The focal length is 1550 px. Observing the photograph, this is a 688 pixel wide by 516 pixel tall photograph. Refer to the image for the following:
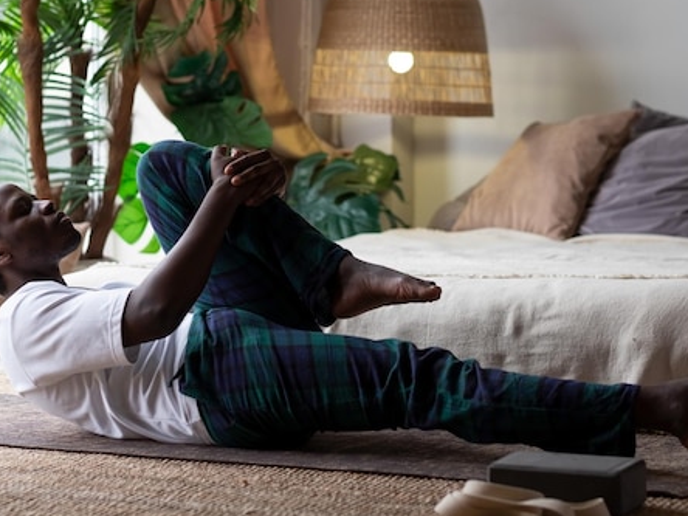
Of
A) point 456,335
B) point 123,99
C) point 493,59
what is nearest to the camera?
point 456,335

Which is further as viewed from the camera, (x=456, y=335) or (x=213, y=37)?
(x=213, y=37)

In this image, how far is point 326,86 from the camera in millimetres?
5295

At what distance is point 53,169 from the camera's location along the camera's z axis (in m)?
4.74

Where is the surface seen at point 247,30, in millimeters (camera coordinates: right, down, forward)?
(-339, -797, 5410)

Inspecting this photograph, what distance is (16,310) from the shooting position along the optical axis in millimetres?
2694

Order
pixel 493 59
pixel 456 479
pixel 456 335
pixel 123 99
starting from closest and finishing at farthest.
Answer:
pixel 456 479 < pixel 456 335 < pixel 123 99 < pixel 493 59

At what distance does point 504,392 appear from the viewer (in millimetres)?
2487

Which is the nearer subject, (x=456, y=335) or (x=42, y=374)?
(x=42, y=374)

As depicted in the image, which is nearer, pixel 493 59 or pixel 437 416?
pixel 437 416

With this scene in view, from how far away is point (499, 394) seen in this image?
2487 millimetres

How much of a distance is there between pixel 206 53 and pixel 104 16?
0.44 m

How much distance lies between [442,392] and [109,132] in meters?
2.84

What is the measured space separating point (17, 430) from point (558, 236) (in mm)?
2289

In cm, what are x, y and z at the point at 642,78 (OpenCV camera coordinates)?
(105, -63, 543)

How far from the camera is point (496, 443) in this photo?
2.73 meters

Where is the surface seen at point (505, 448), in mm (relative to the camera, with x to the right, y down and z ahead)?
(295, 347, 2817)

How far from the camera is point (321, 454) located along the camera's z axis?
2.74 meters

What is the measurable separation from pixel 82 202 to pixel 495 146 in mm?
1601

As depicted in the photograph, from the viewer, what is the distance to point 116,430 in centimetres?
289

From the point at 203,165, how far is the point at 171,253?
10.3 inches

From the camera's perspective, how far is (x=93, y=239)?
5.00m

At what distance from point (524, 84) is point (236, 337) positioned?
3222 millimetres
